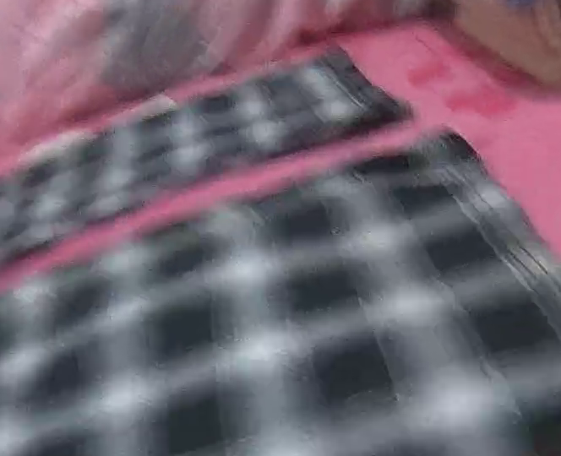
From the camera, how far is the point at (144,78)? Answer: The distance between the lens and the point at (144,78) is 27.1 in.
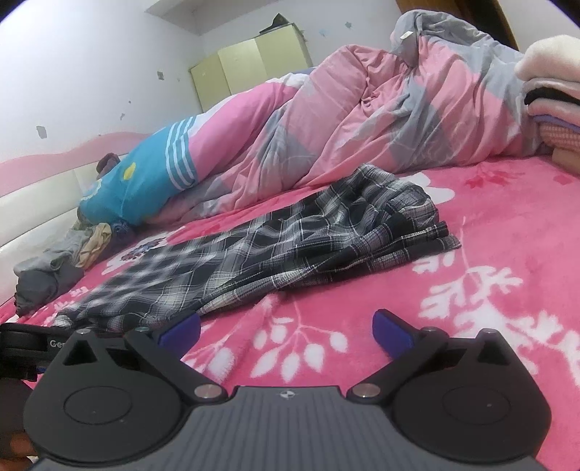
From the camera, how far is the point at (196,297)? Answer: The distance between the lens and the point at (196,297) is 9.5 in.
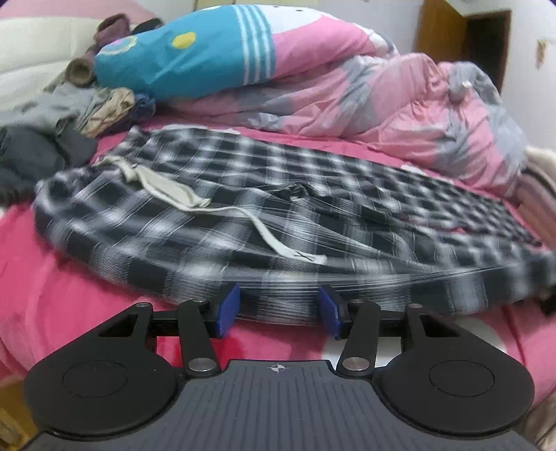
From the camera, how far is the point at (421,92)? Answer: The distance between the lens and the point at (421,92) is 26.0 in.
